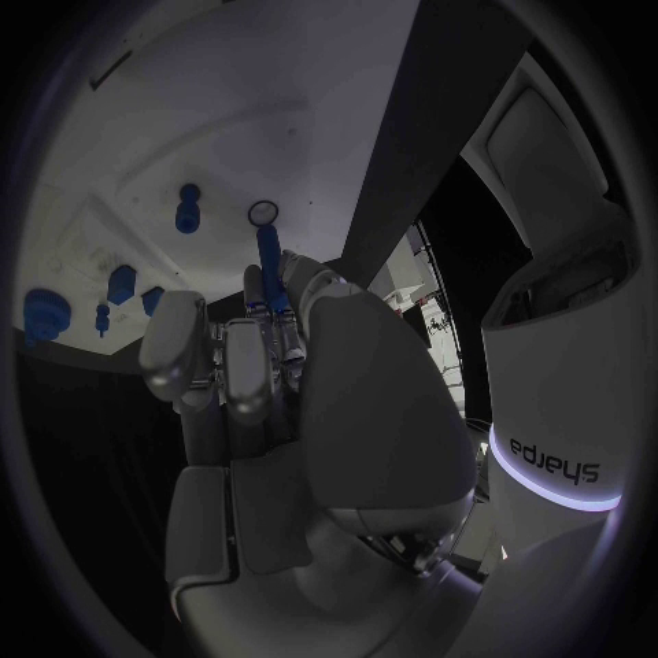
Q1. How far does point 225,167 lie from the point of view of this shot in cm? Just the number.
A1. 7.8

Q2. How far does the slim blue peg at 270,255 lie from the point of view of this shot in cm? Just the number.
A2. 12.8

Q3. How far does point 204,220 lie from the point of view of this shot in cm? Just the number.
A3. 10.1

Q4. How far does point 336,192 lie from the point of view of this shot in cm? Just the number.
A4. 13.5

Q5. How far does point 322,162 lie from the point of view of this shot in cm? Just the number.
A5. 10.5

